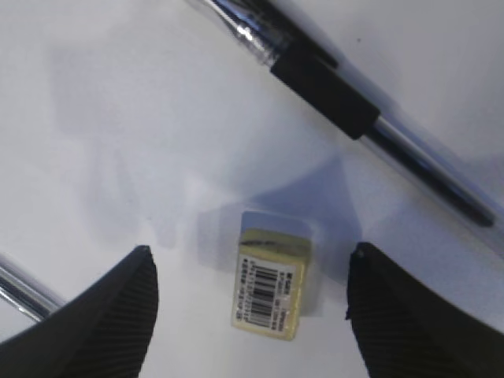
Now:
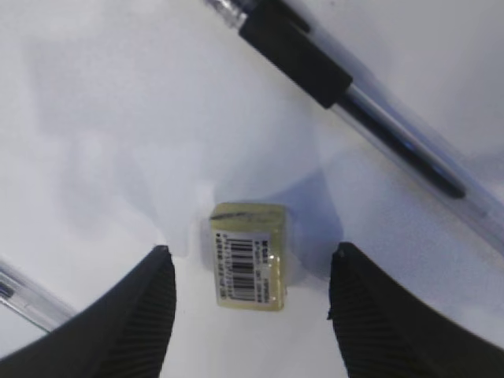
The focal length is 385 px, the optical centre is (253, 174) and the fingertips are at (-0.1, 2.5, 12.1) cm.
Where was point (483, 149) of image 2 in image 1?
out of view
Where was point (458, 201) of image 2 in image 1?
[486, 229]
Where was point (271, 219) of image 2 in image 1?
[298, 253]
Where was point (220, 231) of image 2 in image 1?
[248, 257]
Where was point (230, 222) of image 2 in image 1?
[259, 250]
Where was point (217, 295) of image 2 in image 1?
[233, 315]
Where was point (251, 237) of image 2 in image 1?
[277, 267]
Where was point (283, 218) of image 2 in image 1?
[309, 253]
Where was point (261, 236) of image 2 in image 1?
[286, 268]
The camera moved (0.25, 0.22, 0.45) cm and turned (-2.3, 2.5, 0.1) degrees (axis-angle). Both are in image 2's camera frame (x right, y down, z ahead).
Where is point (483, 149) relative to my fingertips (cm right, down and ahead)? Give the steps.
Match in image 1: out of view, so can't triangulate
Depth by eye ≈ 10.5 cm
Right of the camera = (x - centre x) × depth / focal length = (483 - 253) × 10.5 / 385 = 6.3 cm
Down from the camera = (y - centre y) × depth / focal length = (149 - 174) × 10.5 / 385 = -0.7 cm
From the fingertips = (right, down, depth) - fingertips = (6.3, -0.7, 10.5) - (-0.1, 2.5, 12.1) = (6.4, -3.2, -1.6) cm
Would closing now pinch that exact spot? no
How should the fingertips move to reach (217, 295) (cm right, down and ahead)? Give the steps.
Match in image 1: (233, 315)
Lens distortion: small
Corrected for the turn = (233, 315) rotated by (2.3, -2.5, -0.1) degrees = (217, 298)
Parallax in y = 298 - 295 = 3 px, too small to triangulate
Depth by eye ≈ 12.7 cm
Right of the camera = (x - centre x) × depth / focal length = (217 - 253) × 12.7 / 385 = -1.2 cm
Down from the camera = (y - centre y) × depth / focal length = (295 - 174) × 12.7 / 385 = 4.0 cm
From the fingertips = (right, down, depth) - fingertips = (-1.2, 4.0, 12.7) - (-0.1, 2.5, 12.1) = (-1.1, 1.5, 0.6) cm
Would closing now pinch that exact spot? maybe
